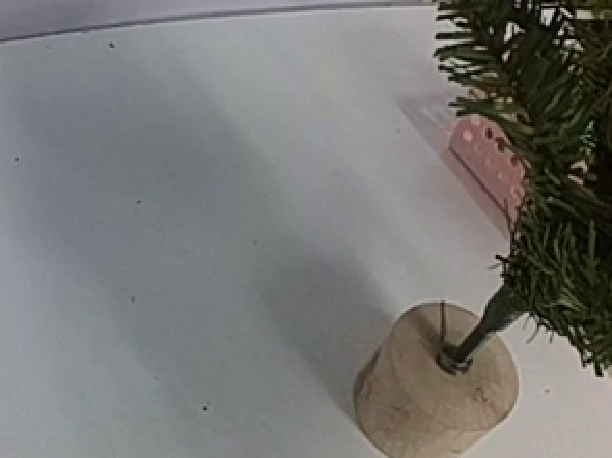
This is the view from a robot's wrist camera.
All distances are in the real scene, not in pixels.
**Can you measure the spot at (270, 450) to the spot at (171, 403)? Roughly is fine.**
Straight line: 5 centimetres.

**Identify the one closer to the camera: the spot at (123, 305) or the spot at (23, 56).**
The closer one is the spot at (123, 305).

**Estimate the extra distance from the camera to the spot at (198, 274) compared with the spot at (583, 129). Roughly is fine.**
Close to 21 centimetres.

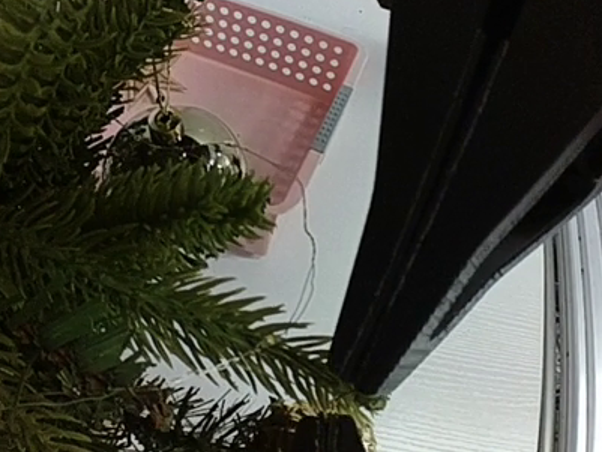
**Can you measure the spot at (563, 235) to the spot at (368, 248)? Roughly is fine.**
Straight line: 46 centimetres.

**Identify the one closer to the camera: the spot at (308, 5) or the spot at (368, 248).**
The closer one is the spot at (368, 248).

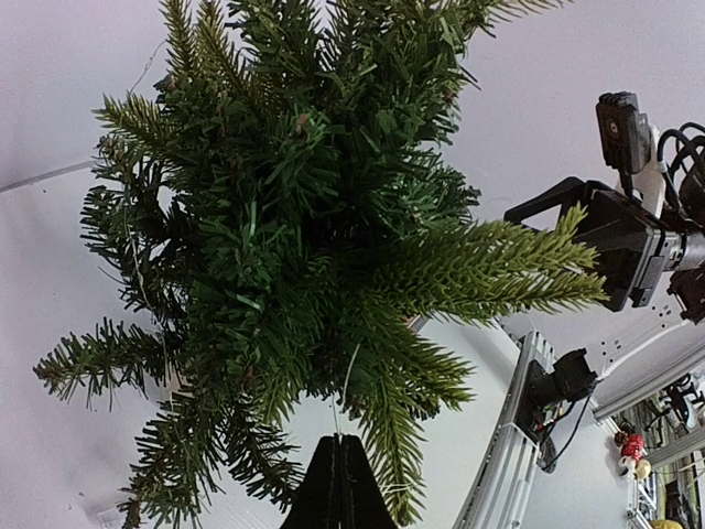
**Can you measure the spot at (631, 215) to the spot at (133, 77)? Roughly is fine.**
Straight line: 57 centimetres.

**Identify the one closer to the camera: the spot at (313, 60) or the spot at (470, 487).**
The closer one is the spot at (313, 60).

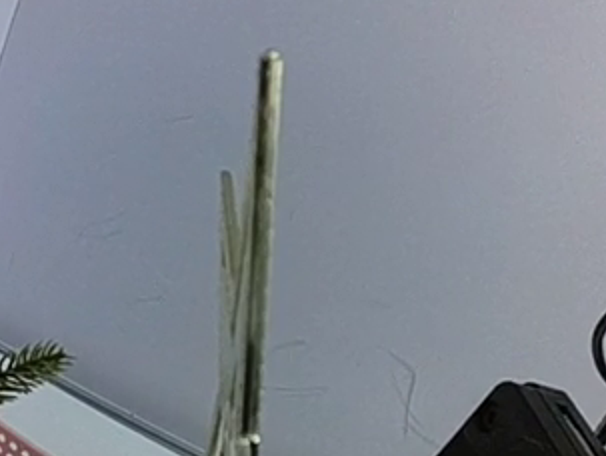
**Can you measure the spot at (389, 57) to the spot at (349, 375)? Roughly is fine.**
Straight line: 37 centimetres.

